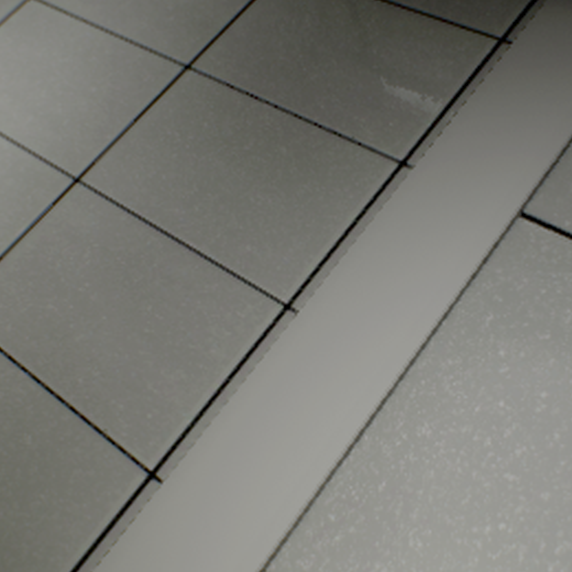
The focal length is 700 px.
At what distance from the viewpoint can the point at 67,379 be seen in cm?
179

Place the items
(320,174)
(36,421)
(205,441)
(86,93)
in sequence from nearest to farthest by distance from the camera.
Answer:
(205,441), (36,421), (320,174), (86,93)

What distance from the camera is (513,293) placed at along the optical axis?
155cm

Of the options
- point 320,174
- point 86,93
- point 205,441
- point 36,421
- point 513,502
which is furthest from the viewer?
point 86,93

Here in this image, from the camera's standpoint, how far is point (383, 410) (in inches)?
59.3

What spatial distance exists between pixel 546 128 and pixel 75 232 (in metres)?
1.29

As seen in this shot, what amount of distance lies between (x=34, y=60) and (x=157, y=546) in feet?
5.62

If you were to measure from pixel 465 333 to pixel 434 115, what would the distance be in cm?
65

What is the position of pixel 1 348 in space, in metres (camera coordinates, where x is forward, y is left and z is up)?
(1.90, 0.71, -0.17)

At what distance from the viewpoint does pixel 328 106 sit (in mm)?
1993

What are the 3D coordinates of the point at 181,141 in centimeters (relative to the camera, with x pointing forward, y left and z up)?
(209, 28, 41)

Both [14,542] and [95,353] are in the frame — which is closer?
[14,542]

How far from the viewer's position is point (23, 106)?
2.37 m

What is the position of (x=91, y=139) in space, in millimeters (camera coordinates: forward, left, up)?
(2201, 562, 431)

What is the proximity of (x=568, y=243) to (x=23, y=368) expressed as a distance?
137 centimetres

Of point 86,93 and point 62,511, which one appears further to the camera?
point 86,93

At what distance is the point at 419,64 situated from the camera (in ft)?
6.48

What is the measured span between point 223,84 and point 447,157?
765 millimetres

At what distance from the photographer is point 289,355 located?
5.28 feet

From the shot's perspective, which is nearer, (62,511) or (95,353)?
(62,511)

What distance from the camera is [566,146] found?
5.52 feet

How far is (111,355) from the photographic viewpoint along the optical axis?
5.87ft

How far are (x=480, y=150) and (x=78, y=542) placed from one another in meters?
1.30
